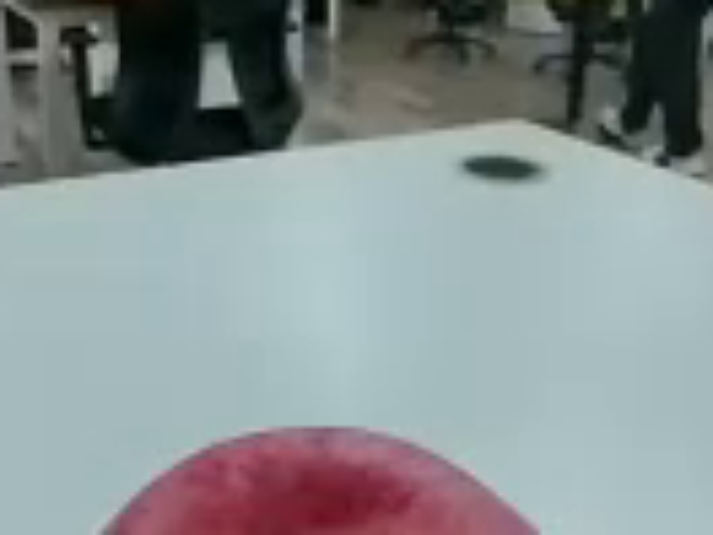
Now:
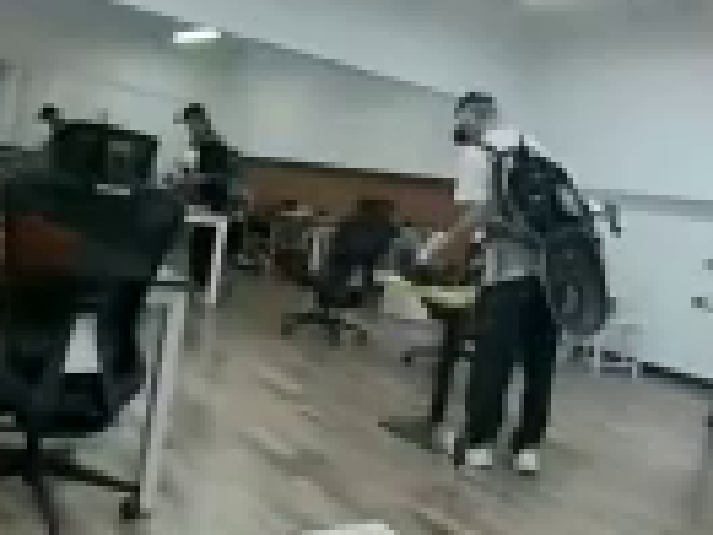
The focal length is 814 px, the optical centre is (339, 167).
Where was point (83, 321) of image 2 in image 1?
[214, 51]
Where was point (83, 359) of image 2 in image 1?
[219, 92]
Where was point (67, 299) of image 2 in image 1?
[191, 30]
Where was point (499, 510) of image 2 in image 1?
hidden
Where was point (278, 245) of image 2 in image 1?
out of view
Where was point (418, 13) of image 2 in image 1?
out of view
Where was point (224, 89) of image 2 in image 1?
out of view
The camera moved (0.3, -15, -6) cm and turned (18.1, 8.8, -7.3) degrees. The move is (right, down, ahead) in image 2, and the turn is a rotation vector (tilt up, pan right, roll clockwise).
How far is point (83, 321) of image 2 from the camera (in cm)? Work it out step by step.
In image 1: (214, 51)
Lens distortion: too large to triangulate
Depth by eye ≈ 225.0 cm
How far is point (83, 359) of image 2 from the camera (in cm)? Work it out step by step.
In image 1: (219, 92)
Lens distortion: too large to triangulate
Depth by eye ≈ 228.5 cm
